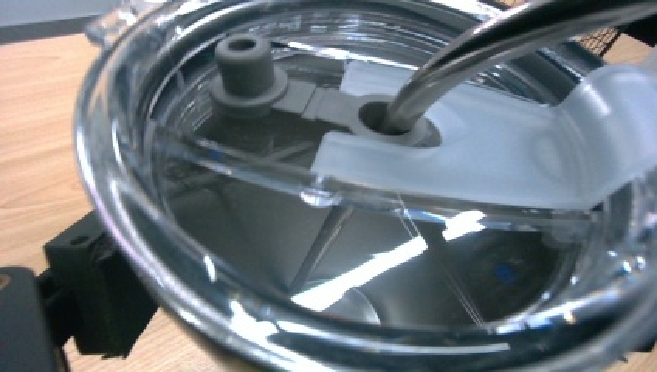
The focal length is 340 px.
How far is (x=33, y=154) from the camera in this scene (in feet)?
0.791

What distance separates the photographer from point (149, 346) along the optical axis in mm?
173

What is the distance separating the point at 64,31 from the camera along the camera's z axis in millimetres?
1395

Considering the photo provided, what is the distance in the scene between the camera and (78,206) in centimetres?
21.8

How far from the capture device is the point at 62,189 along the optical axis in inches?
8.88

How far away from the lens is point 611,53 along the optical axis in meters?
0.418

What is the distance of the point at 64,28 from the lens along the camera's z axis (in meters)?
1.391

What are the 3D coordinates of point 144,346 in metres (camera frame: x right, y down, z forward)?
(-0.095, 0.084, 0.173)

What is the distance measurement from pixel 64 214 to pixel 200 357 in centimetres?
13.2

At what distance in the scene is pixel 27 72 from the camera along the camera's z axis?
295 mm

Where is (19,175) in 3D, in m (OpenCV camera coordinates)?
(-0.212, -0.006, 0.229)
